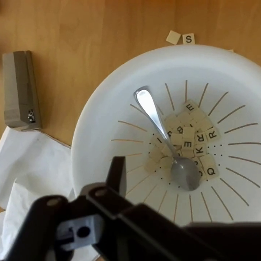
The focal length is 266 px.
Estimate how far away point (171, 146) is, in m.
0.393
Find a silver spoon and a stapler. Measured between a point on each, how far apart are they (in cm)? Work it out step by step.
Silver spoon: pixel (186, 175), depth ≈ 41.2 cm
Stapler: pixel (20, 90), depth ≈ 44.5 cm
Difference across the image ≈ 30.5 cm
Depth difference = 44.5 - 41.2 = 3.3 cm
Distance = √(difference across the image² + depth difference²) = √(30.5² + 3.3²) = 30.7 cm
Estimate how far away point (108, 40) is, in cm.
46.1
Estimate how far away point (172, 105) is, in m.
0.426
